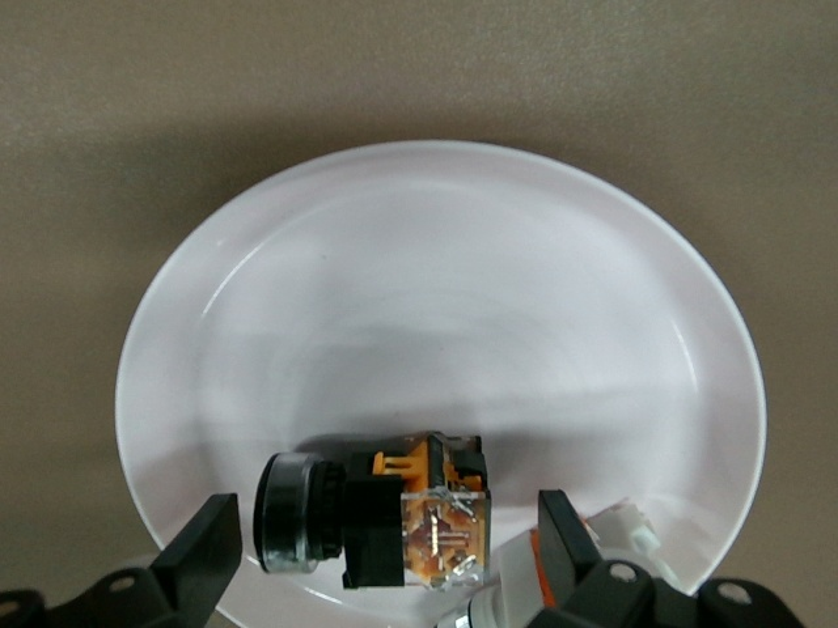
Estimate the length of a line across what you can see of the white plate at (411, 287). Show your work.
Real size ≈ 17.3 cm
Edge pixels: (117, 425), (748, 337)
Size in pixels = √((748 - 117)² + (425 - 337)²) = 637 px
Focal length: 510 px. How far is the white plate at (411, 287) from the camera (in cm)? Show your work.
Depth = focal length · real size / size in pixels = 510 · 17.3 / 637 = 13.9 cm
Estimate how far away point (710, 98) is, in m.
0.126
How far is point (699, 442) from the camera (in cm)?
15.4
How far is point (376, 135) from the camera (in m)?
0.134
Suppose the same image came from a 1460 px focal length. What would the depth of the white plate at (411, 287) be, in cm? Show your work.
Depth = focal length · real size / size in pixels = 1460 · 17.3 / 637 = 39.7 cm
